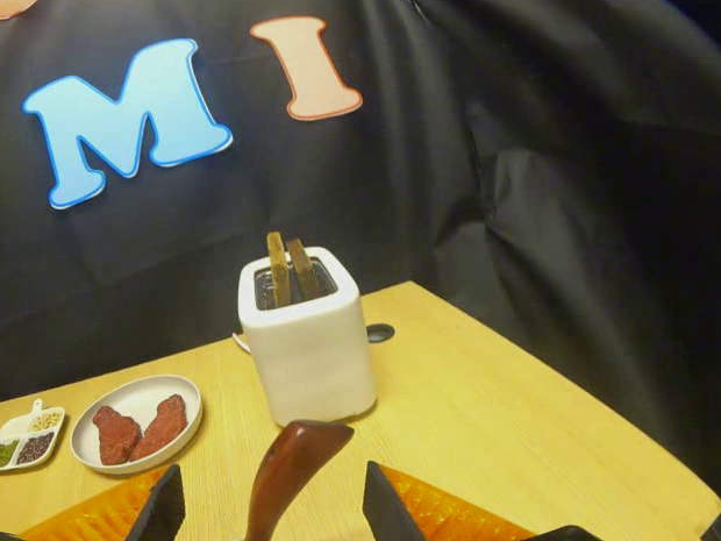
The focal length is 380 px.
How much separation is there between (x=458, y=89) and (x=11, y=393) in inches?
51.17

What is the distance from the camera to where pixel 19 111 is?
41.7 centimetres

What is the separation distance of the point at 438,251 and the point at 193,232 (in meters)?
0.532

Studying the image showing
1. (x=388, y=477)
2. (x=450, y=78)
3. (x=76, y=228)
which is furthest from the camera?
(x=450, y=78)

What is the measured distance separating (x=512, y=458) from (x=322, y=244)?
0.553 m

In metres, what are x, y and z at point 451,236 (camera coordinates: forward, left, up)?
(0.844, -0.214, 0.091)

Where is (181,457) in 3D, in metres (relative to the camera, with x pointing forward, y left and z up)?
(0.333, 0.194, -0.241)

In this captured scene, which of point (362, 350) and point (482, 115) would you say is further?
point (482, 115)

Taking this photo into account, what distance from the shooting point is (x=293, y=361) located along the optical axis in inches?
13.11

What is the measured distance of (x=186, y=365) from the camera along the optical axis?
0.550 m

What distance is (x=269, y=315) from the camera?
1.053 feet

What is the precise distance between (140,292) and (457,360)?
55.6cm

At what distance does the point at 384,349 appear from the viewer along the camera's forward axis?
512 mm

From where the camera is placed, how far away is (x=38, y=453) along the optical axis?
0.988ft

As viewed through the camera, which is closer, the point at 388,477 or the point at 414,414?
the point at 388,477

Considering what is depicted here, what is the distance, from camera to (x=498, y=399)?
1.217 feet

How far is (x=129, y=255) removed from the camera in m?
0.574

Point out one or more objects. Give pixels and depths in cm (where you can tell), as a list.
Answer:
- white toaster [306,337]: 32.7 cm
- dark wooden spoon [270,519]
- wooden table [525,435]: 31.0 cm
- small divided dish [25,438]: 33.2 cm
